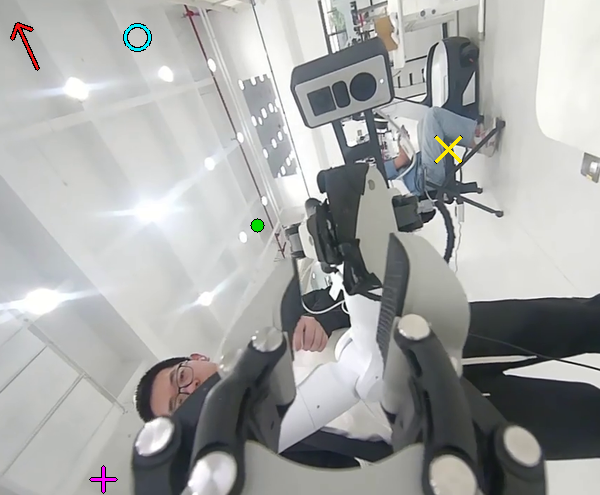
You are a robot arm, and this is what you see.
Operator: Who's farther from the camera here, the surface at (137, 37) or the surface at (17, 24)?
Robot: The surface at (137, 37)
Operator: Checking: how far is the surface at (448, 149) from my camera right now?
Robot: 228 cm
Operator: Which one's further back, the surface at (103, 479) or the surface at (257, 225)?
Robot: The surface at (257, 225)
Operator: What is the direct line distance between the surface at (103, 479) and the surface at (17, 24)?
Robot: 573 cm
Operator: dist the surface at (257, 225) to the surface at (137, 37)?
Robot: 380 cm
